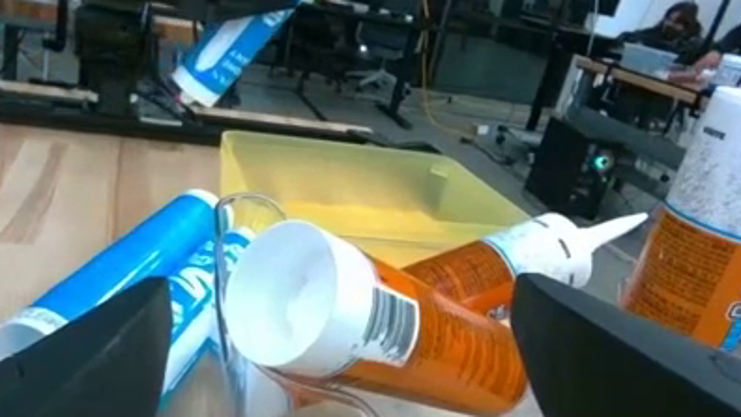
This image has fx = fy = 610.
- How wide does the orange-and-white caulk tube at (335, 318) measure?
[1] 21.2 centimeters
[2] 9.7 centimeters
[3] 4.5 centimeters
[4] 2.1 centimeters
- 3
- In this image, which is closer: the orange-and-white caulk tube at (335, 318) or the orange label at (461, 374)?
[1] the orange label
[2] the orange-and-white caulk tube
- 2
- what's the real distance the orange-and-white caulk tube at (335, 318) to the orange label at (461, 374)
[1] 3.5 centimeters
[2] 7.1 centimeters
- 2
